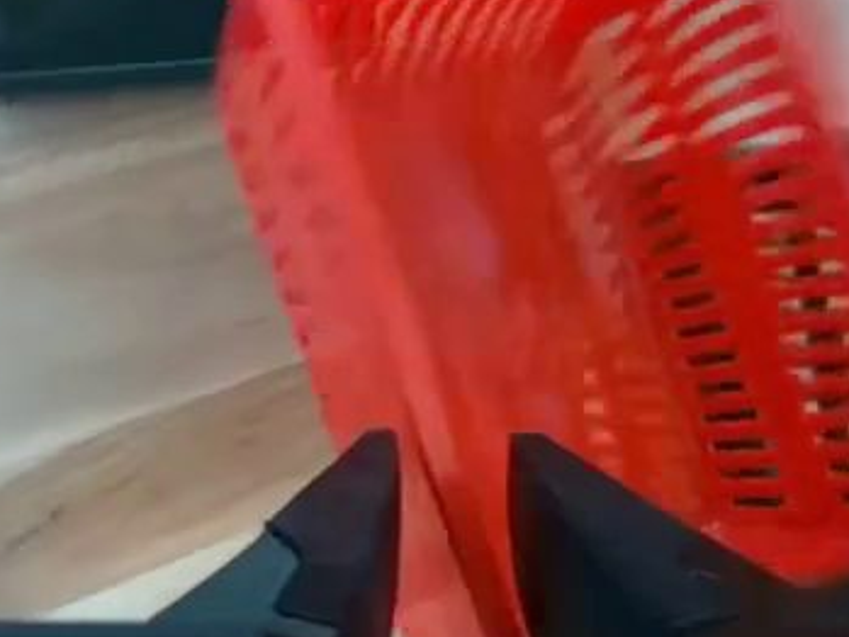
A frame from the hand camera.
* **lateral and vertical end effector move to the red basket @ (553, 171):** right: 1.3 inches, up: 0.9 inches
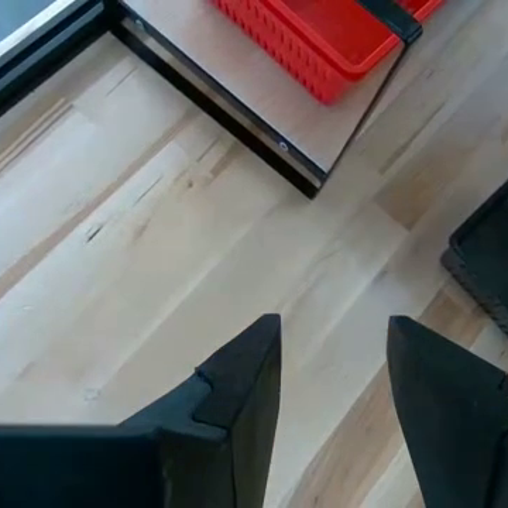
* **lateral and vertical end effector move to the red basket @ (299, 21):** left: 0.5 inches, up: 3.6 inches
